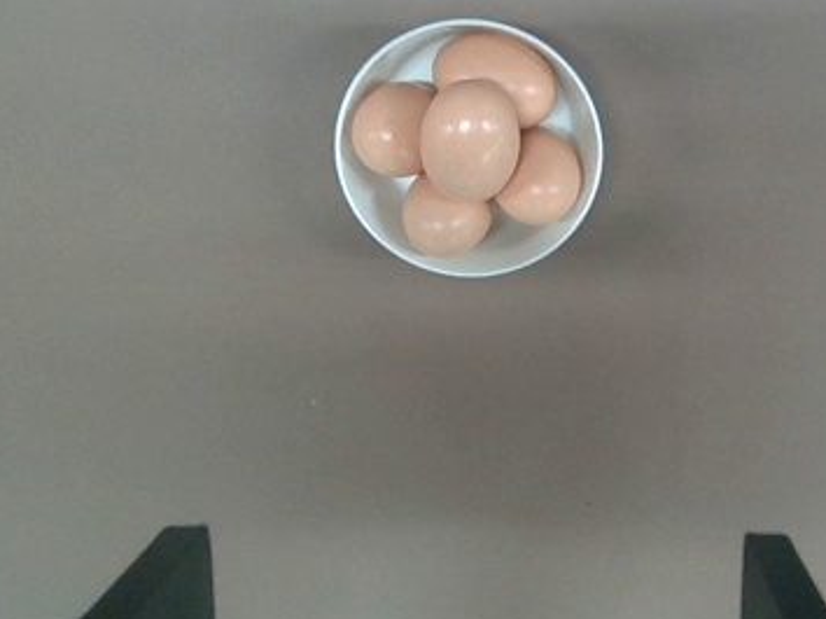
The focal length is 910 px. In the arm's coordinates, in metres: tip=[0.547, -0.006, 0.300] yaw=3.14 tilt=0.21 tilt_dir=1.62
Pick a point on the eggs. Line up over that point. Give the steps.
Eggs: pixel (470, 138)
Going straight down, the gripper lands at: (507, 185)
Gap right in the image ≈ -0.014 m
Gap up in the image ≈ 0.023 m
Image right, in the arm's axes = (cos(yaw), sin(yaw)) = (cos(3.14), sin(3.14)) = (-1.000, 0.002)
Image up, in the arm's axes = (-sin(yaw), cos(yaw)) = (-0.002, -1.000)
Move = gap right × image right + gap up × image up = -0.014 × (-1.000, 0.002) + 0.023 × (-0.002, -1.000) = (0.014, -0.023) m
Goal = tip + move = (0.547, -0.006) + (0.014, -0.023) = (0.561, -0.029) m
Length of the move = √(0.014² + (-0.023)²) = 0.027 m
Lined up to begin with (within 0.02 m)? 0.027 ≥ 0.02, so no
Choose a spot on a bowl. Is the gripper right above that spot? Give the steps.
Bowl: pixel (575, 213)
Going straight down, the gripper lands at: (507, 185)
Gap right in the image ≈ 0.030 m
Gap up in the image ≈ -0.019 m
Image right, in the arm's axes = (cos(yaw), sin(yaw)) = (cos(3.14), sin(3.14)) = (-1.000, 0.002)
Image up, in the arm's axes = (-sin(yaw), cos(yaw)) = (-0.002, -1.000)
Move = gap right × image right + gap up × image up = 0.030 × (-1.000, 0.002) + (-0.019) × (-0.002, -1.000) = (-0.030, 0.019) m
Goal = tip + move = (0.547, -0.006) + (-0.030, 0.019) = (0.517, 0.013) m
Length of the move = √((-0.030)² + 0.019²) = 0.036 m
Lined up (within 0.02 m)? 0.036 ≥ 0.02, so no
